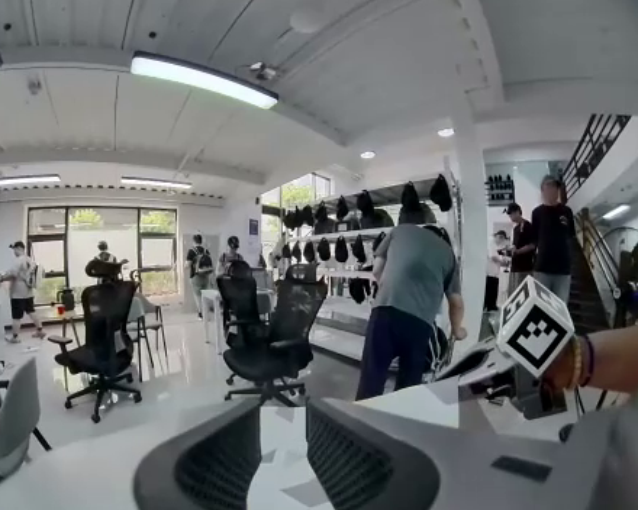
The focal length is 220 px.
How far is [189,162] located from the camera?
3048mm

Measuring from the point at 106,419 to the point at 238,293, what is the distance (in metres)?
1.44

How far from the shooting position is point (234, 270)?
66.38 inches

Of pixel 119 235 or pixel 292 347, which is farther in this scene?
pixel 119 235

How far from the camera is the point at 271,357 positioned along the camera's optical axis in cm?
135.4

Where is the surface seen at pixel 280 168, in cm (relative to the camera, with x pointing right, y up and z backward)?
(-64.0, 154.3, -378.9)

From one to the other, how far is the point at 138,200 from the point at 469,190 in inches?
214.71

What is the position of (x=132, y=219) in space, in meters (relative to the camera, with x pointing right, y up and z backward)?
(-3.858, 0.916, -3.645)

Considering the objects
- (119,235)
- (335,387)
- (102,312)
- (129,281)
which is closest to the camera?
(102,312)

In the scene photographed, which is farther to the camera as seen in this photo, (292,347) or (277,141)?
(277,141)

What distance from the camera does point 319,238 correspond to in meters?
2.50

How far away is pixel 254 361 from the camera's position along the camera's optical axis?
1.27 metres

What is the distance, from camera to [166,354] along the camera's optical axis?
2.00 m

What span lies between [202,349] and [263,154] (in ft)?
9.91

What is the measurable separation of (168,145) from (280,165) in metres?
1.82

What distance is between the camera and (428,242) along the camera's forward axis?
116.2 cm

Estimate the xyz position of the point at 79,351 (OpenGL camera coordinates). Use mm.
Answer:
(-1691, -627, -884)

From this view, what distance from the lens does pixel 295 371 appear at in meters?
1.25

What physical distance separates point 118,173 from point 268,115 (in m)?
2.96

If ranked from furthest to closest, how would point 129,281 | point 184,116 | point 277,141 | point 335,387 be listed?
point 277,141 → point 184,116 → point 335,387 → point 129,281

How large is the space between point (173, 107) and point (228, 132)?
788 mm

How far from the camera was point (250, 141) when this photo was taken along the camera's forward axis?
2.87 m

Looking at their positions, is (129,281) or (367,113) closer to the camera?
(129,281)
